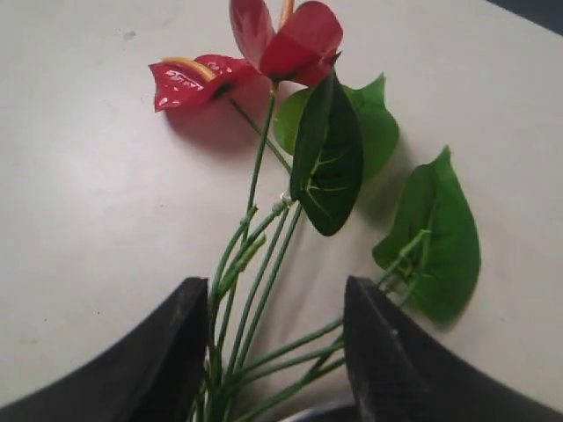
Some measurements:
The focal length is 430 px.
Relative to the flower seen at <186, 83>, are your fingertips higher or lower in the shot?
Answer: lower
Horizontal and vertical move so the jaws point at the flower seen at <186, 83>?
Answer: left: 0.063 meters; up: 0.037 meters
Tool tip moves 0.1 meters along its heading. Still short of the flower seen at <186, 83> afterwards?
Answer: yes
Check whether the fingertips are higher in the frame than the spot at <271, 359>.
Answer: yes
